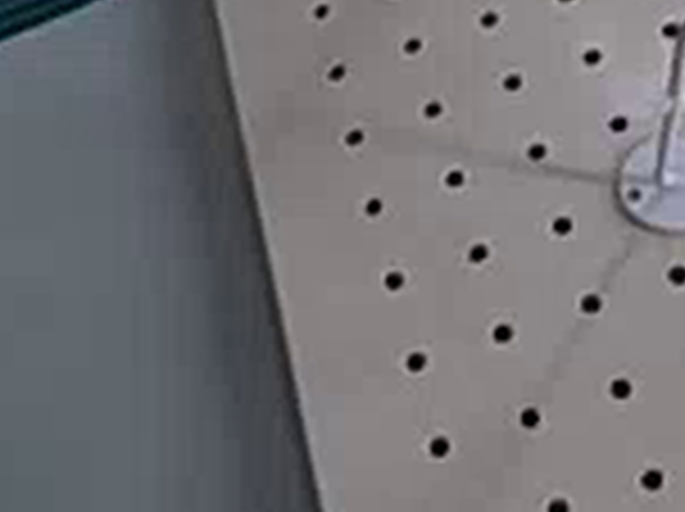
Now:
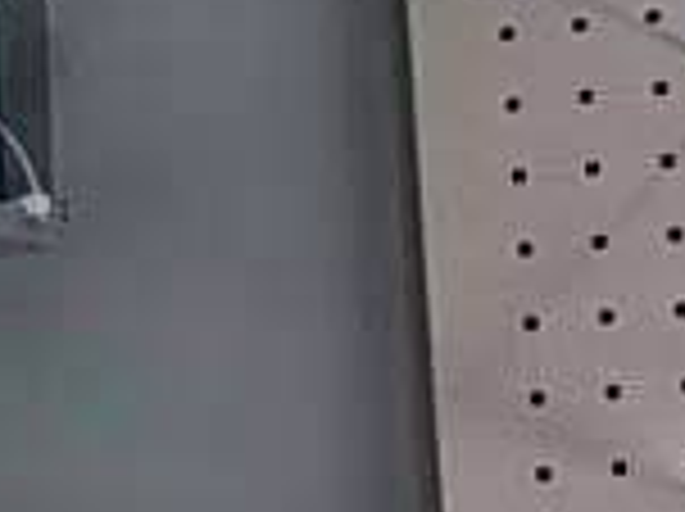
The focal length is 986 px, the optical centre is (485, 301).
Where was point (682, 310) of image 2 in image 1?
[652, 480]
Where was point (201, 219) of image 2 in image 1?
[51, 504]
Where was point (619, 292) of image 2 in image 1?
[567, 475]
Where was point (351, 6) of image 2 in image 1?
[204, 226]
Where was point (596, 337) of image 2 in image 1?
out of view
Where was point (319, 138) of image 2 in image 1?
[183, 377]
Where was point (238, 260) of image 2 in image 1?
out of view
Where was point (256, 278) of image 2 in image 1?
out of view
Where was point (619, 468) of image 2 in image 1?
out of view
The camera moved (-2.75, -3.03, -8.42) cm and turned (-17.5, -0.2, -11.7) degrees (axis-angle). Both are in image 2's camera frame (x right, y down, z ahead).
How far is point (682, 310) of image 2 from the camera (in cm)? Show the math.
Same point in image 1: (652, 480)
Lens distortion: small
With the camera's turn undone = (652, 480) rotated by (17.5, 0.2, 11.7) degrees = (645, 209)
Shift in y = 209 - 310 = -101 px
Pixels from centre = 209 - 301 = -92 px
Depth = (focal length · move down - pixels from centre · move ahead) / shift = (986 · (-3.03) - (-92) · (-8.42)) / (-101) = (-2987.58 - 774.64) / (-101) = -3762.22 / (-101) = 37.2 cm
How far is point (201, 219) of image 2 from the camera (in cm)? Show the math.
Same point in image 1: (51, 504)
Lens distortion: small
With the camera's turn undone = (51, 504) rotated by (17.5, 0.2, 11.7) degrees = (55, 110)
Shift in x = 55 - 201 = -146 px
Pixels from centre = 55 - 485 = -430 px
Depth = (focal length · move right - pixels from centre · move ahead) / shift = (986 · (-2.75) - (-430) · (-8.42)) / (-146) = (-2711.5 - 3620.6) / (-146) = -6332.1 / (-146) = 43.4 cm
